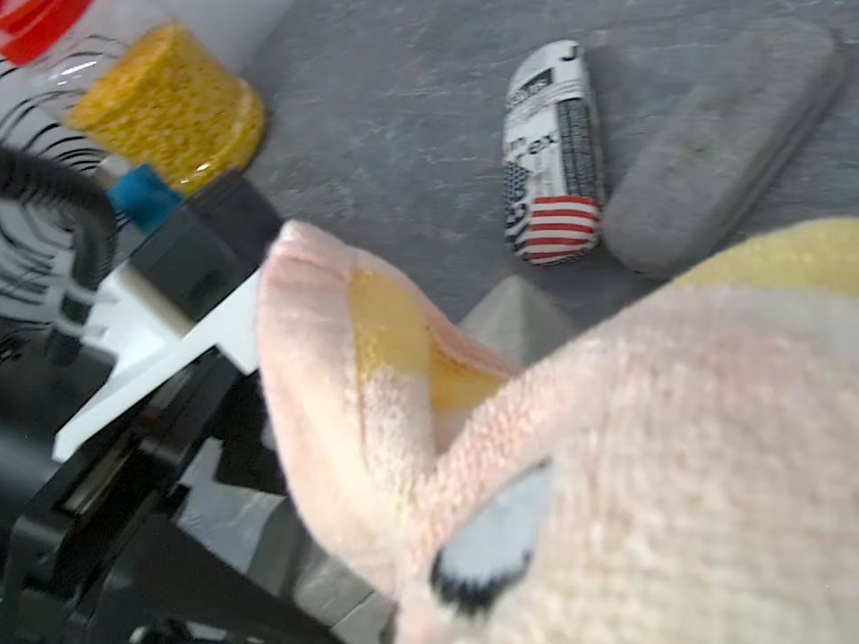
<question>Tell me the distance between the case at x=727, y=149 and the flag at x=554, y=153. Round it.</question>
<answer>Roughly 4 inches.</answer>
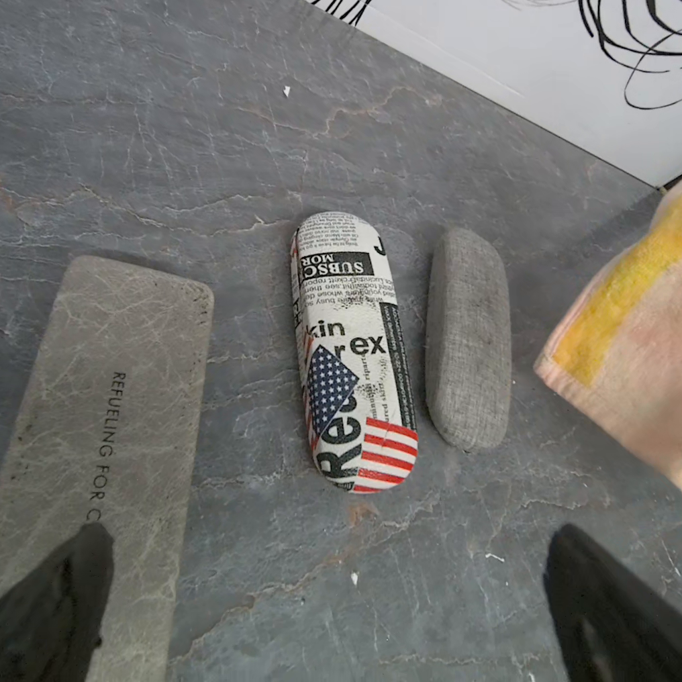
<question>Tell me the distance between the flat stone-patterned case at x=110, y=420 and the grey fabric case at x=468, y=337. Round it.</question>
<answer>Roughly 9 inches.</answer>
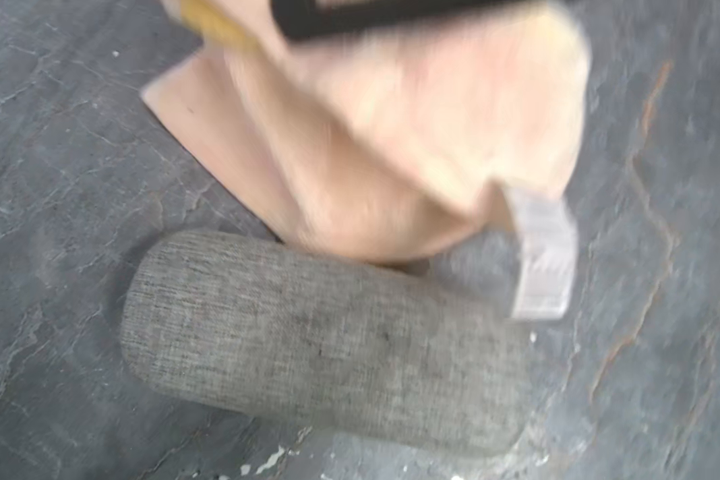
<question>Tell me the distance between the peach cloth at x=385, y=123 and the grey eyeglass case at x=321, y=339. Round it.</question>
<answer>Roughly 3 inches.</answer>
